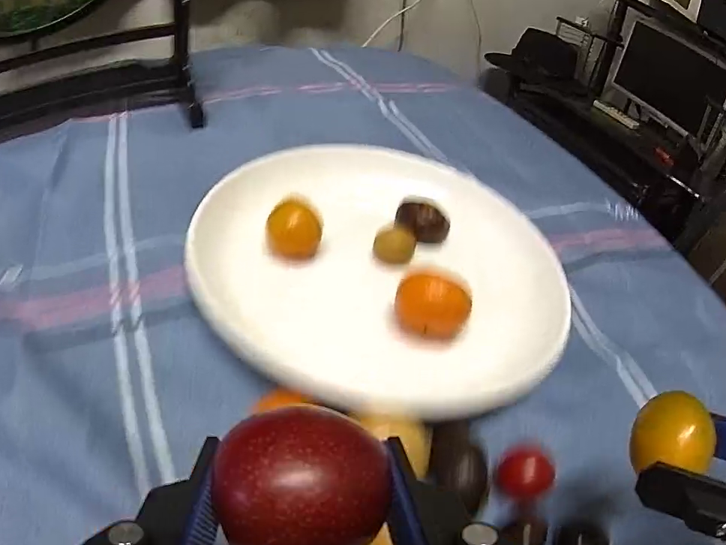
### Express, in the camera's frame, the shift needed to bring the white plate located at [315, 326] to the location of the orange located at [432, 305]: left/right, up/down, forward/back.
right by 6.4 centimetres / up by 1.1 centimetres / back by 2.8 centimetres

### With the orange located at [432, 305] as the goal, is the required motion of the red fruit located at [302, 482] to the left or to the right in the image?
right

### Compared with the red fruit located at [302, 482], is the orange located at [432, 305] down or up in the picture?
up

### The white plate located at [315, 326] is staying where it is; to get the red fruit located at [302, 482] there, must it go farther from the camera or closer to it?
farther

